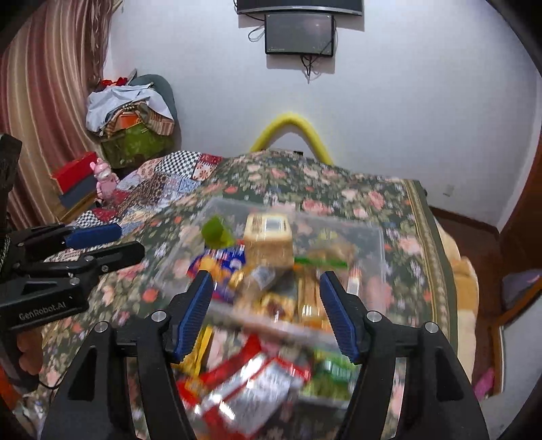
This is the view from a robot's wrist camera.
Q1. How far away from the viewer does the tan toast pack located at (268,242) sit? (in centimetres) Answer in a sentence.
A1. The range from the camera to the tan toast pack located at (268,242) is 22.8 centimetres.

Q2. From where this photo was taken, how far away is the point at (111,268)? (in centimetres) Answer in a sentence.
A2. The range from the camera to the point at (111,268) is 11.3 centimetres.

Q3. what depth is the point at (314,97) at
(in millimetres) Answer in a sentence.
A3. In this image, the depth of the point at (314,97) is roughly 1092 millimetres.

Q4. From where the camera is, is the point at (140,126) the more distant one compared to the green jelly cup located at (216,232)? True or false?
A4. true

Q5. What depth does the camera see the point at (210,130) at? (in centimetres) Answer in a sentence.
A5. The depth of the point at (210,130) is 142.8 centimetres.

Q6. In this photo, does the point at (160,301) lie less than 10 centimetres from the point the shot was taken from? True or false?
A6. false

